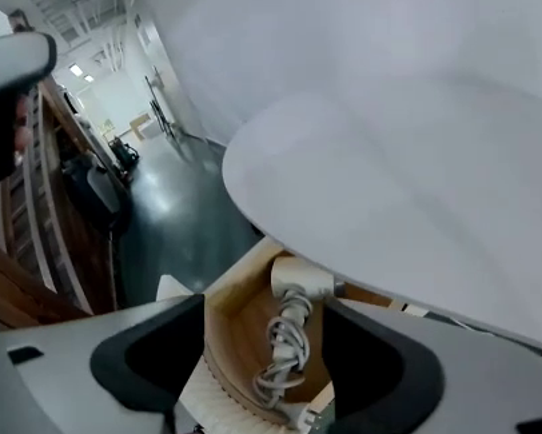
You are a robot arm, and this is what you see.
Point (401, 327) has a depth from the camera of 6 centimetres.
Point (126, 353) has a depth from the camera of 4 centimetres.
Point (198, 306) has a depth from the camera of 8 centimetres.
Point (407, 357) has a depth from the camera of 4 centimetres.
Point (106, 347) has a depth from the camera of 4 centimetres.
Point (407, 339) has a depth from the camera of 5 centimetres.
